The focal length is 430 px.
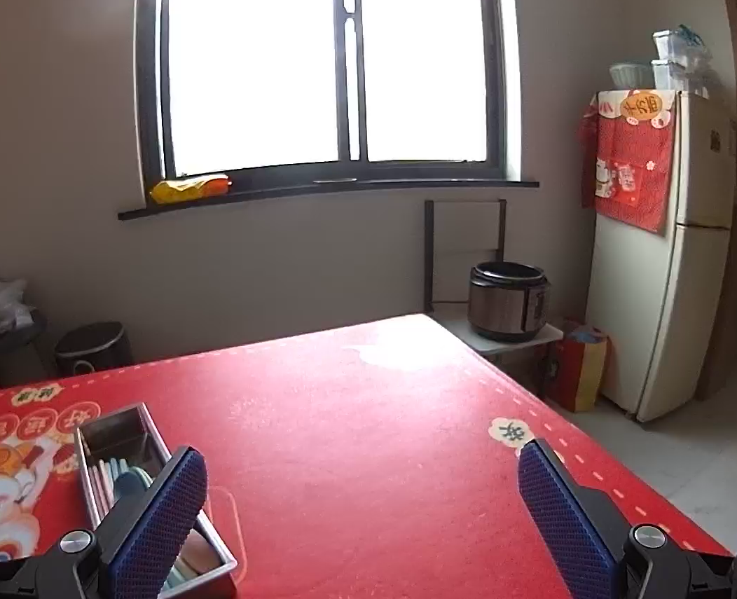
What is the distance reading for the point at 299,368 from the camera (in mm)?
625

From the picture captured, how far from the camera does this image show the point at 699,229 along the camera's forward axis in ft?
4.262

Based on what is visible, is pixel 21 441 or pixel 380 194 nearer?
pixel 21 441

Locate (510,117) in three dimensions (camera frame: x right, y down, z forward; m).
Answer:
(0.604, -0.787, 1.672)

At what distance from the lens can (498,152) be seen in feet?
5.783

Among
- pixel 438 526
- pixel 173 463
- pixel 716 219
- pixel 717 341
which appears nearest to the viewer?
pixel 173 463

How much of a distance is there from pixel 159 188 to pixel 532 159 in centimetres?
143.8

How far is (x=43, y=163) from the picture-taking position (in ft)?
3.391

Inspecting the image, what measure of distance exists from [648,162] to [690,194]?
0.706 ft

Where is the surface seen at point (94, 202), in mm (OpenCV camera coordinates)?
(-850, -324, 1138)

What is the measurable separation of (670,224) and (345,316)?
1287 mm

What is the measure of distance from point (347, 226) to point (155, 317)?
2.336 feet

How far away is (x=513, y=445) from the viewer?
43.6 centimetres

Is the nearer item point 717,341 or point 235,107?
point 235,107

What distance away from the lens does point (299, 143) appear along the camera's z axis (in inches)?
57.89

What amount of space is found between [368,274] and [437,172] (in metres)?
0.511

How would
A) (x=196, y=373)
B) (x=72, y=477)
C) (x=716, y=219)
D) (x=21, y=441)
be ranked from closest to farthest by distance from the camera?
(x=72, y=477) < (x=21, y=441) < (x=196, y=373) < (x=716, y=219)

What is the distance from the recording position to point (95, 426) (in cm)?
42.2

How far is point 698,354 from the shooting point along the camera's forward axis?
1.545 m

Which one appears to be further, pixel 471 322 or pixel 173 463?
pixel 471 322

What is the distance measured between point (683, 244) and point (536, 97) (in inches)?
33.03

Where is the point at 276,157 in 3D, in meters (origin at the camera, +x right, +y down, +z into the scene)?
(-0.321, -0.507, 1.456)

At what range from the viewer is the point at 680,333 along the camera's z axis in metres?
1.434
